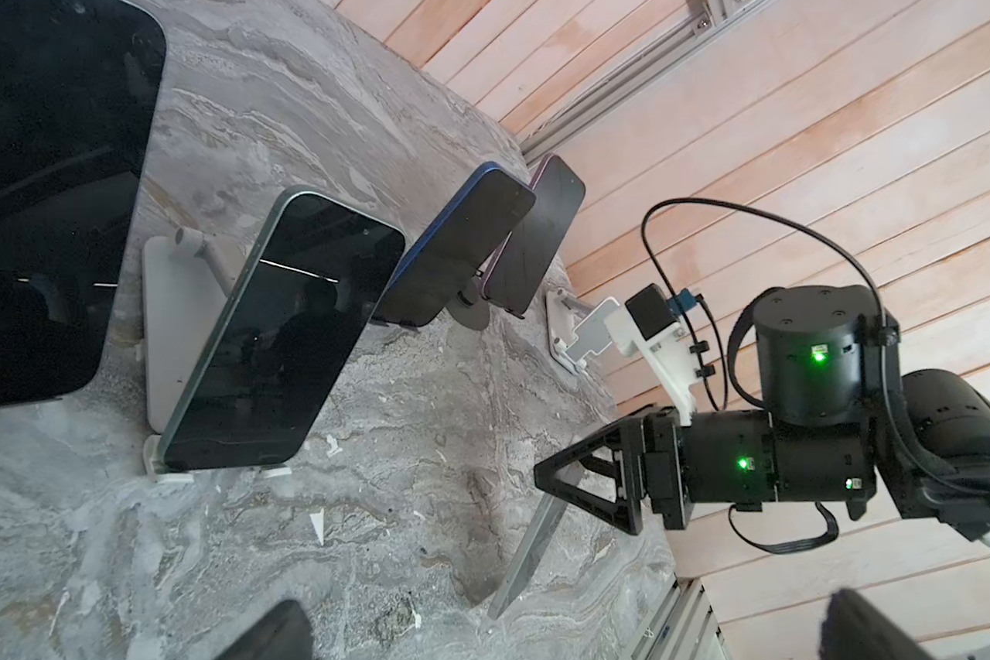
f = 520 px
Is the phone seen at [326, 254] narrow enough for the fingers, given they open to 30 millimetres? Answer yes or no. Answer: No.
which way must the phone travel sideways to end up centred in the photo? Answer: Right.
